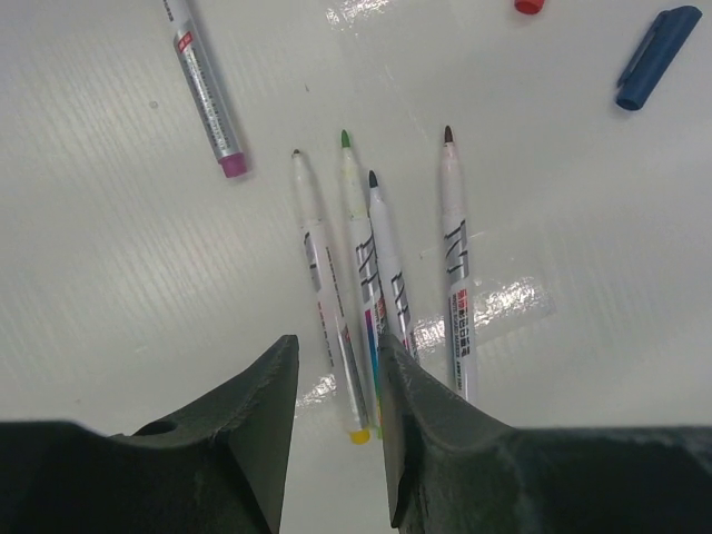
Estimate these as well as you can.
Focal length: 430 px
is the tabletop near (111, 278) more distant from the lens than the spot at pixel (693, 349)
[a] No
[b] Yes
a
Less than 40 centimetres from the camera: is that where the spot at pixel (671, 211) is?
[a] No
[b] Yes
b
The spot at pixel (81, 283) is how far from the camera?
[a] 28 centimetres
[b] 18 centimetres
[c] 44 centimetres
b
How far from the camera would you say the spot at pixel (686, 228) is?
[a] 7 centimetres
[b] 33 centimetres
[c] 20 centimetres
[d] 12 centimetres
c
